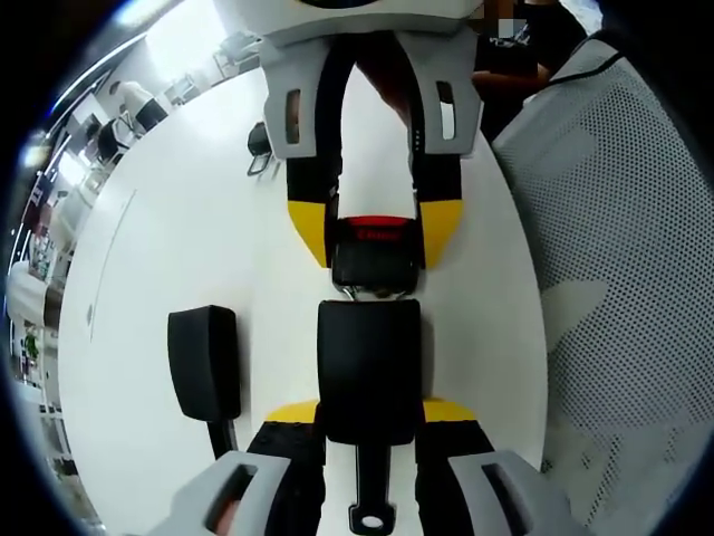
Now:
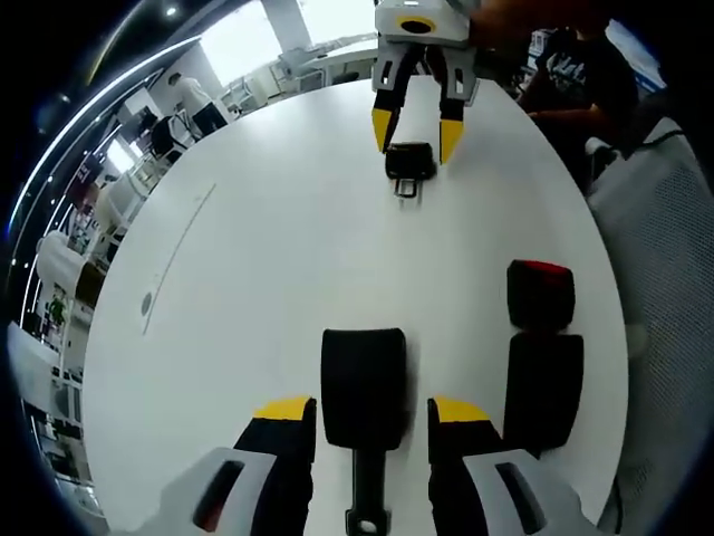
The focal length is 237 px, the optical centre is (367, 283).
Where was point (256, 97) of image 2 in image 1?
[198, 87]
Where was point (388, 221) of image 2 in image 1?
[238, 201]
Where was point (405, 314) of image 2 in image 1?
[237, 289]
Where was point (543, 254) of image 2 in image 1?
[400, 206]
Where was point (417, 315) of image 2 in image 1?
[246, 289]
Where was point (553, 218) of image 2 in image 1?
hidden
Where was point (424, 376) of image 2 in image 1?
[250, 350]
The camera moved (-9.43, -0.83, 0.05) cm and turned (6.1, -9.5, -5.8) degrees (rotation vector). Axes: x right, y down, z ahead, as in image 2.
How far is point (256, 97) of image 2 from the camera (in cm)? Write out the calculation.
Same point in image 1: (198, 87)
Lens distortion: too large to triangulate
Depth: about 258.6 cm
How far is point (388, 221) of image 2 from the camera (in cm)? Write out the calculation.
Same point in image 1: (238, 201)
Lens distortion: too large to triangulate
Depth: about 20.1 cm
